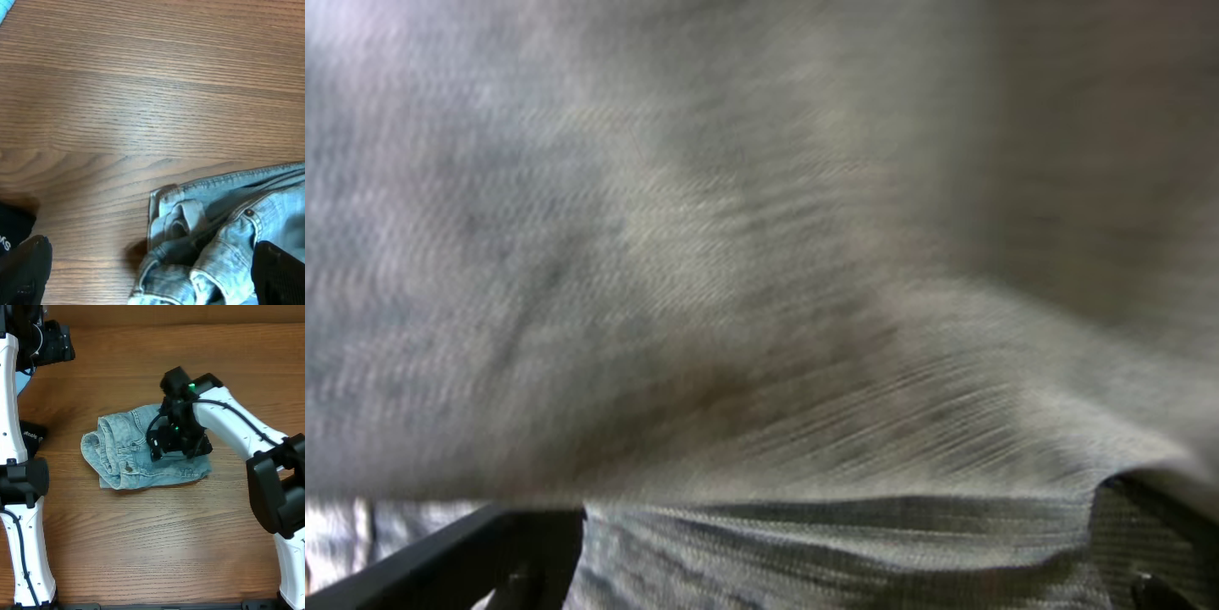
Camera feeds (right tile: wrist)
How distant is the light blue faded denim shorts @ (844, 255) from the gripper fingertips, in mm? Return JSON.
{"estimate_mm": 44}
